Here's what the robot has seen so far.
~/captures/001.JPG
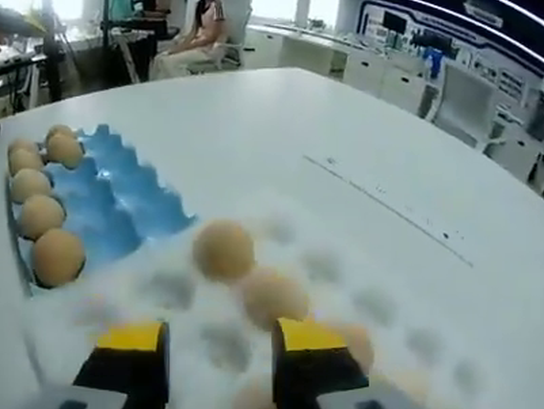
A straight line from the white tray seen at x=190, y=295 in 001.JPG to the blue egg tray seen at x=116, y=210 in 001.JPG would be 0.10 m long.
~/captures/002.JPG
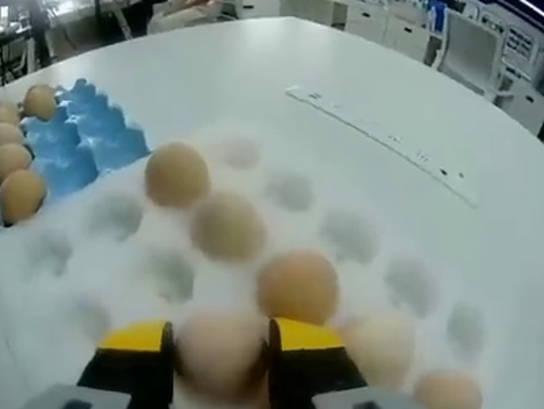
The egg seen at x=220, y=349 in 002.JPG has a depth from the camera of 0.09 m.
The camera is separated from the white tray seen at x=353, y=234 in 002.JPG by 0.18 m.
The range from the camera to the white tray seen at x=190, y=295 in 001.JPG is 0.17 m.
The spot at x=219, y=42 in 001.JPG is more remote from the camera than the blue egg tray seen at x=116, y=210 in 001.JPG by 1.71 m.
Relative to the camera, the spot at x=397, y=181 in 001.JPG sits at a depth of 0.42 m.
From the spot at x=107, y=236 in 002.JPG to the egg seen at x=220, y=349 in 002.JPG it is 0.10 m.
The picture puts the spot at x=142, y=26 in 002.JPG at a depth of 1.80 m.
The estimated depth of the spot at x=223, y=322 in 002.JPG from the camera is 0.11 m.
